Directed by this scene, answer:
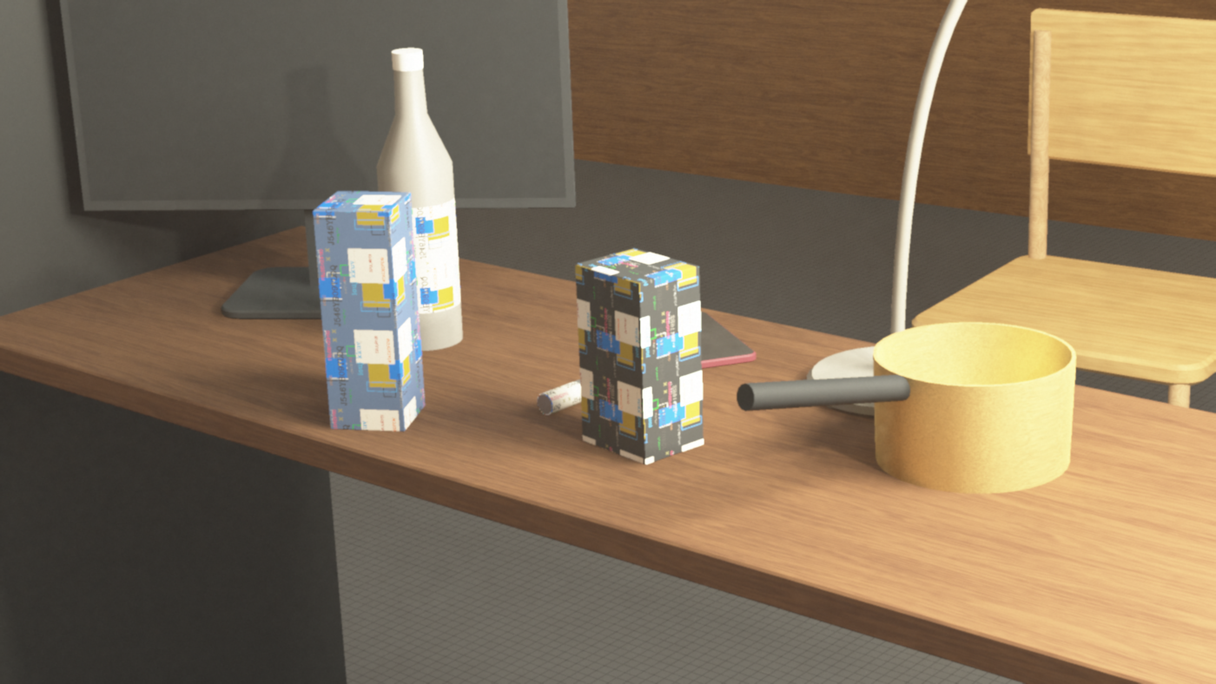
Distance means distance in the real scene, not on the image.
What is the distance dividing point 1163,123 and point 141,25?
160.9 cm

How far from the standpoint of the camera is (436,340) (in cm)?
218.7

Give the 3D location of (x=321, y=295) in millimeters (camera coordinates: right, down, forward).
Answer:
(-258, -42, 1937)

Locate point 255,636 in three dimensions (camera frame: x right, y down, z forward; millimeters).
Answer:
(-449, 376, 2740)

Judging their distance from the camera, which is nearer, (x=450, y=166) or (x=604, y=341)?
(x=604, y=341)

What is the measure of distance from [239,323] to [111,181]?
0.746 ft

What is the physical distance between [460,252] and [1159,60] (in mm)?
2380

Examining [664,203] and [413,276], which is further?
[664,203]

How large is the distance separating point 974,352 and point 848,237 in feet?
11.006

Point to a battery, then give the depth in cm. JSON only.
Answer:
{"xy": [559, 397], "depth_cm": 199.0}

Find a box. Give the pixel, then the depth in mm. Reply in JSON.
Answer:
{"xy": [369, 310], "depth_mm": 1933}

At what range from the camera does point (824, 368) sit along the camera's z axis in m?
2.035

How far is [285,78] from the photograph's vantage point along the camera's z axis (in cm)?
230.5

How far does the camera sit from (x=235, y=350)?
2212 mm

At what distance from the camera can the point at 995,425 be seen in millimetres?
1755

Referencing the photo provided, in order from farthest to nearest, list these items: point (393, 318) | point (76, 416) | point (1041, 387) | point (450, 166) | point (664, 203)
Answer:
point (664, 203) → point (76, 416) → point (450, 166) → point (393, 318) → point (1041, 387)

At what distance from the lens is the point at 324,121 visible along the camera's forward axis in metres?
2.315

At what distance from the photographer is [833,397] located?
1.723 meters

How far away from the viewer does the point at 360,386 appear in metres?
1.958
